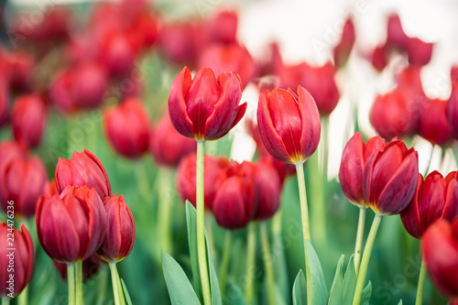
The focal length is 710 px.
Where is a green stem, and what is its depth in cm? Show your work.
Position in the image: (365, 259)
Endpoints: (354, 304), (377, 213)
Size in pixels = √((377 - 354)² + (304 - 213)²) = 94 px
Actual size ≈ 7.0 cm
Distance = focal length × actual size / size in pixels = 710 × 7.0 / 94 = 52.9 cm
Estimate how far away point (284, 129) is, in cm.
55.0
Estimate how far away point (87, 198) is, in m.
0.514
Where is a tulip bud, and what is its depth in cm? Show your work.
Position in the image: (288, 125)
Endpoints: (279, 89), (299, 162)
Size in pixels = √((299 - 279)² + (162 - 89)²) = 76 px
Actual size ≈ 5.9 cm
Distance = focal length × actual size / size in pixels = 710 × 5.9 / 76 = 55.1 cm
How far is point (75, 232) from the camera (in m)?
0.517
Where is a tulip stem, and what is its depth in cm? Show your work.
Position in the image: (359, 237)
Endpoints: (356, 273), (363, 207)
Size in pixels = √((363 - 356)² + (273 - 207)²) = 66 px
Actual size ≈ 5.1 cm
Distance = focal length × actual size / size in pixels = 710 × 5.1 / 66 = 54.9 cm
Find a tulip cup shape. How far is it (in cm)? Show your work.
Position in the image: (205, 103)
Endpoints: (169, 109), (245, 103)
Size in pixels = √((245 - 169)² + (109 - 103)²) = 76 px
Actual size ≈ 6.0 cm
Distance = focal length × actual size / size in pixels = 710 × 6.0 / 76 = 56.1 cm
